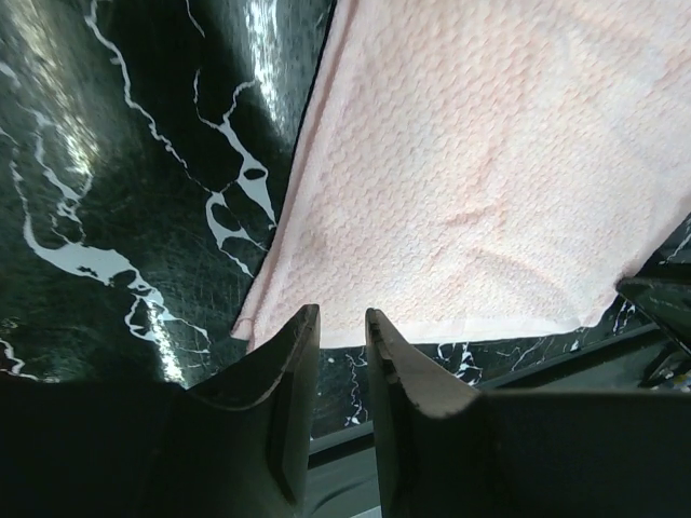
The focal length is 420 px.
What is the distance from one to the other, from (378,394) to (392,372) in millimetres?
29

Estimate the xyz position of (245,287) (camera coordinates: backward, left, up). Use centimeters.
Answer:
(-17.6, 4.2, -1.0)

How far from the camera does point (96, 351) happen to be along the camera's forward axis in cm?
16.9

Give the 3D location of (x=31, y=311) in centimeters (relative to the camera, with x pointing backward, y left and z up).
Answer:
(-14.7, 11.1, -1.7)

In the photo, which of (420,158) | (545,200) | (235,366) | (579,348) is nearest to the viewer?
(235,366)

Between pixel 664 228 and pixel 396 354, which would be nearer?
pixel 396 354

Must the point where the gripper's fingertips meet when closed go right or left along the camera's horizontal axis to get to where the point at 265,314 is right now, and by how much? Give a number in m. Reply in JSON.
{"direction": "left", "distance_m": 0.035}

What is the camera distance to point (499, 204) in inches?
7.67

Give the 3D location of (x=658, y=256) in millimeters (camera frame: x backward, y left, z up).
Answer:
(-293, -219, 5)

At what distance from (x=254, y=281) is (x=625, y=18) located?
177 millimetres

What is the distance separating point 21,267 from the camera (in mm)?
136

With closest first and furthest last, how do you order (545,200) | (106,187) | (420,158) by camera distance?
(106,187)
(420,158)
(545,200)

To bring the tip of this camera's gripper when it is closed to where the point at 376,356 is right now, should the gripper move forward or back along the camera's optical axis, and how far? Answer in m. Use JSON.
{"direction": "back", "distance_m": 0.037}

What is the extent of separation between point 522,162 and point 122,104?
0.508 feet

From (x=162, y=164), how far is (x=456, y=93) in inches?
4.14

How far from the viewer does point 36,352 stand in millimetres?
158

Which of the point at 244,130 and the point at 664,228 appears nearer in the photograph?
the point at 244,130

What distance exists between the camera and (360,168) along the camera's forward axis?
0.160m

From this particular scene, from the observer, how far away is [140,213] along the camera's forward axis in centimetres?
13.9

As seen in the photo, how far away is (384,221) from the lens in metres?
0.180

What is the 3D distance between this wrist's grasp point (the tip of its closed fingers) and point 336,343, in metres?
0.072

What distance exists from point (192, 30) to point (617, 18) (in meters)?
0.153

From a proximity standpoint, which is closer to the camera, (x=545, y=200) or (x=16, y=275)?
(x=16, y=275)

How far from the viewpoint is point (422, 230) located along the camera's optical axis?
0.190m

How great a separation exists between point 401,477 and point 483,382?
0.271 meters

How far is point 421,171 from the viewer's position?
0.557 feet

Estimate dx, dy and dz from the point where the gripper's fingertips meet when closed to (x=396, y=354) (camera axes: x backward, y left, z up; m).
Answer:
(0.051, -0.013, -0.002)
